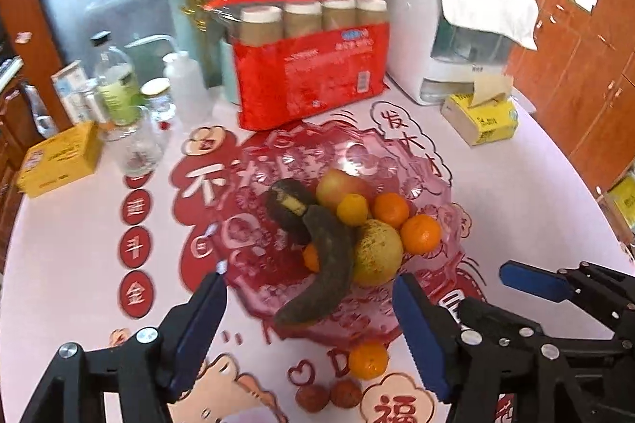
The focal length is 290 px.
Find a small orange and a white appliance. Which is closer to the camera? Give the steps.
Small orange: pixel (420, 233), depth ≈ 29.1 cm
White appliance: pixel (457, 17), depth ≈ 33.4 cm
Comparison: 29.1 < 33.4
Closer to the camera: small orange
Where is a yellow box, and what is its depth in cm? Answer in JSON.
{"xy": [492, 121], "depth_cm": 43.8}
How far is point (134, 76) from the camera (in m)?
0.42
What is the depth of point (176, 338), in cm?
7.6
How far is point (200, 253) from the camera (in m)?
0.35
